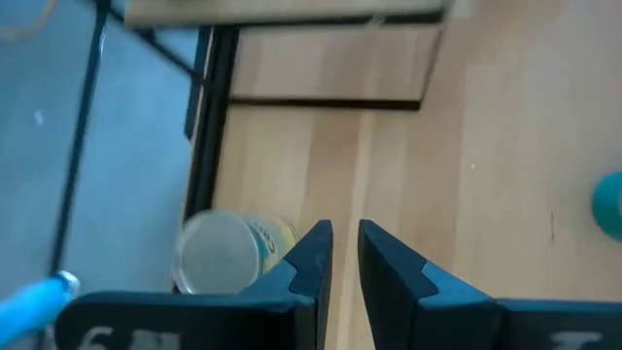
[request] What translation, sideways and vertical only, points the jaws at the can @ (x=231, y=243)?
[reply] left: 69 mm, down: 64 mm
[request] Compute the distance along the gripper's forward axis from the finger tips to the can @ (x=231, y=243).
[reply] 97 mm
